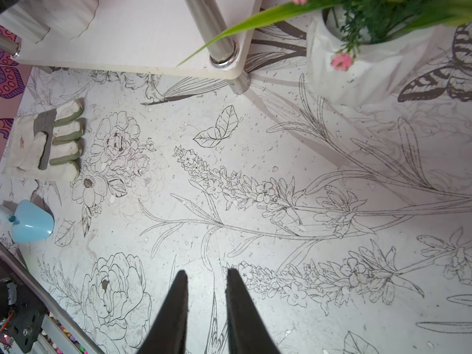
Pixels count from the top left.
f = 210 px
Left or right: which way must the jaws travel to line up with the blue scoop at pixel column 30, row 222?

Left

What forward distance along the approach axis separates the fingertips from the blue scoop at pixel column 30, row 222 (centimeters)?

23.2 centimeters

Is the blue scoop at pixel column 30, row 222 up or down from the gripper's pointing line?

Down

